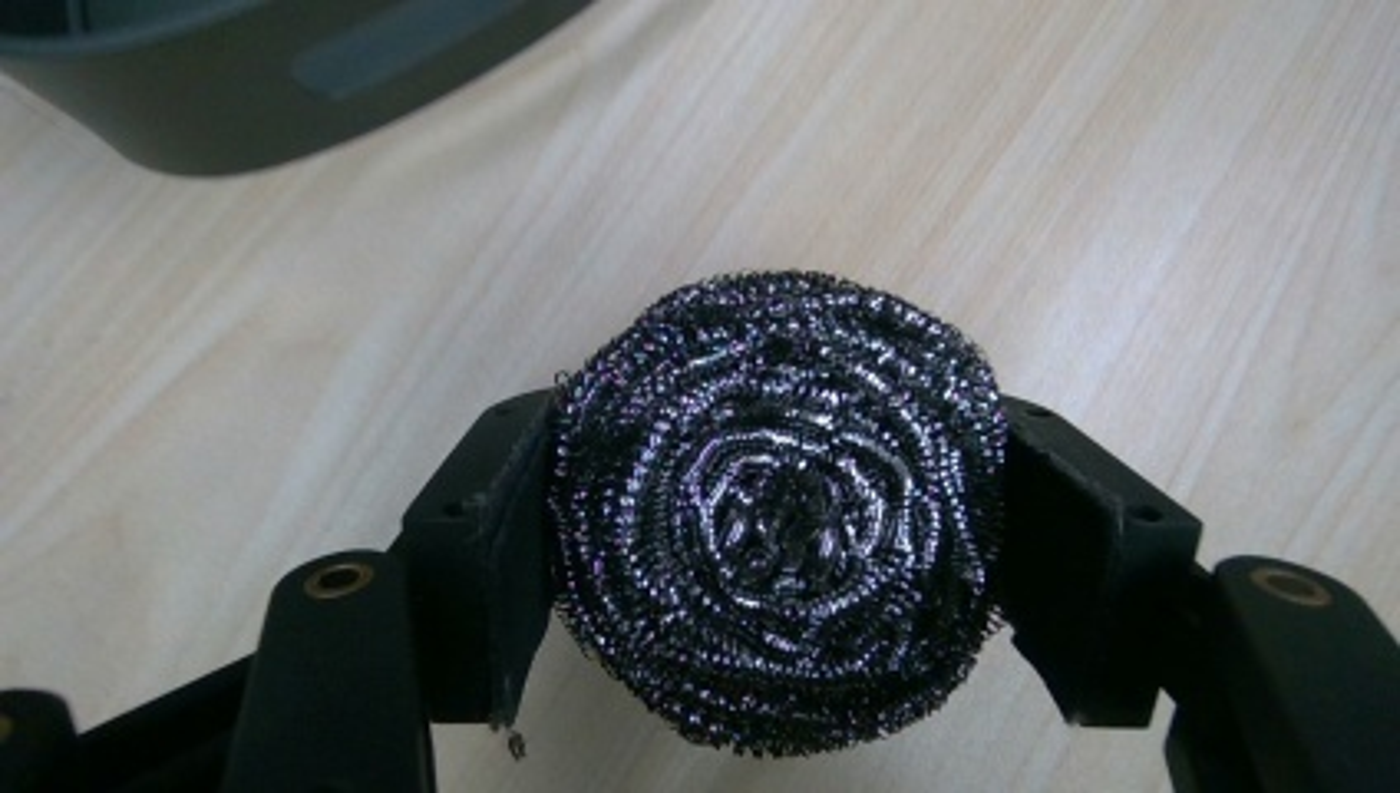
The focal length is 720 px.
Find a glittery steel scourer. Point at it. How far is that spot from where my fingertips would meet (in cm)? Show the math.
Where the fingertips would meet: at (761, 444), depth ≈ 11.4 cm
Glittery steel scourer: at (774, 487), depth ≈ 8.2 cm
Ahead = object depth - fingertip depth = 8.2 - 11.4 = -3.2 cm
Right of the fingertips ≈ -0.1 cm
Down from the fingertips ≈ 0.3 cm
Straight-line distance = √(ahead² + right² + down²) = √((-3.2)² + (-0.1)² + 0.3²) = 3.2 cm
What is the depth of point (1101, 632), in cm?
7.2
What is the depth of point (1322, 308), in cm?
14.7
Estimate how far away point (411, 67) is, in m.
0.14
